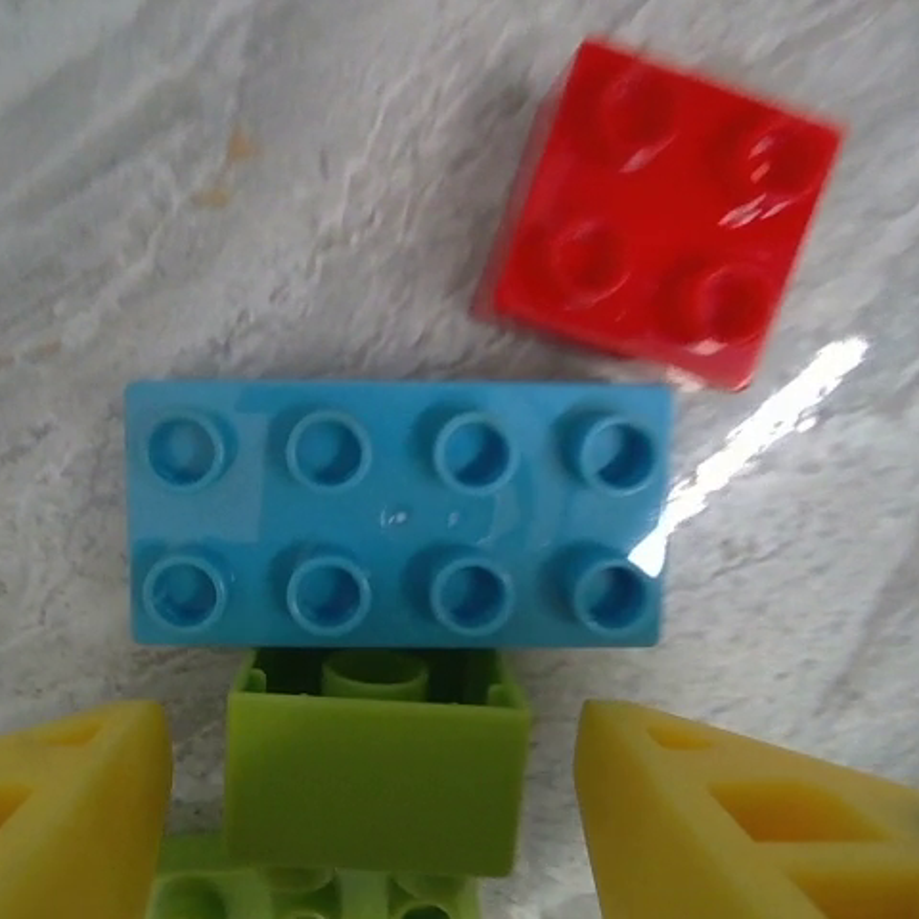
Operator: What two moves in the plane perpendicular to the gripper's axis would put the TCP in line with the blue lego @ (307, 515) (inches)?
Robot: 0.3in to the left and 1.1in up
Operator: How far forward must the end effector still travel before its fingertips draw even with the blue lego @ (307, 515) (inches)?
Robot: 0.3in
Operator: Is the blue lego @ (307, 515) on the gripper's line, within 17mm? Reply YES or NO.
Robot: NO
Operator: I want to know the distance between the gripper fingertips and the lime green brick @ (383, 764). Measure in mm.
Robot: 14mm
